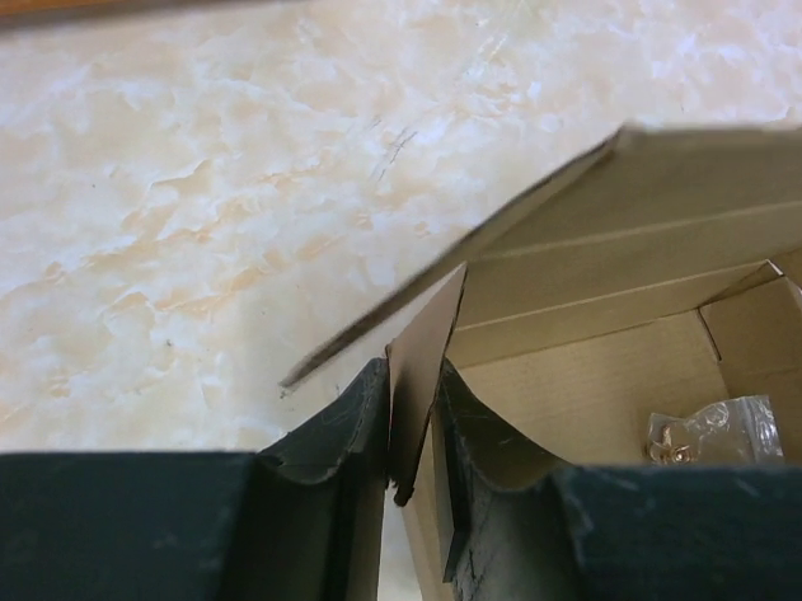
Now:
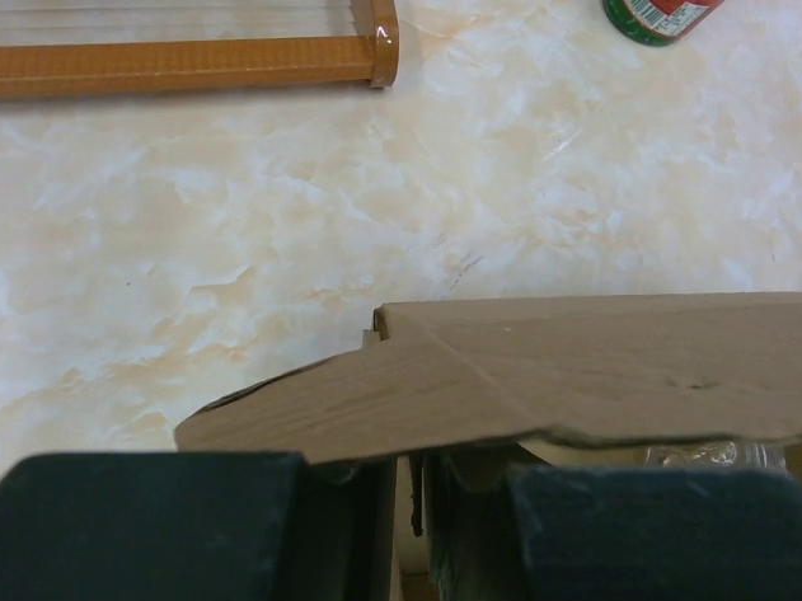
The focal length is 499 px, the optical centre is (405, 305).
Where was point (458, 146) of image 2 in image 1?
[383, 38]
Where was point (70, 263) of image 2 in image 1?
[36, 173]
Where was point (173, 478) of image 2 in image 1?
on the gripper
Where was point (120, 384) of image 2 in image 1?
[99, 271]
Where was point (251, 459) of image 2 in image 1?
on the gripper
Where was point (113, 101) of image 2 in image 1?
[51, 23]
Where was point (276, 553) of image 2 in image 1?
on the gripper
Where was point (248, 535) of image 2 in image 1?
on the gripper
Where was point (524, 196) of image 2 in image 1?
[449, 76]
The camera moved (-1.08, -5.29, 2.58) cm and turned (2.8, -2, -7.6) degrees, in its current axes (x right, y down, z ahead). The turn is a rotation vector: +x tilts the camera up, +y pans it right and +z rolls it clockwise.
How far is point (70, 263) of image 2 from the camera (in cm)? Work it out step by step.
In image 1: (36, 173)
Lens distortion: small
With the camera's turn undone = (36, 173) rotated by (-2.8, 2, 7.6) degrees = (85, 157)
Parallax in y = 157 - 263 = -106 px
Pixels from centre = 157 - 305 = -148 px
Depth = (focal length * move down - pixels from centre * move ahead) / parallax = (499 * (-5.29) - (-148) * 2.58) / (-106) = (-2639.71 - (-381.84)) / (-106) = -2257.87 / (-106) = 21.3 cm
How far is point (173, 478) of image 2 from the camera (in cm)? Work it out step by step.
In image 1: it moves with the camera, so can't triangulate
Estimated depth: about 3.3 cm
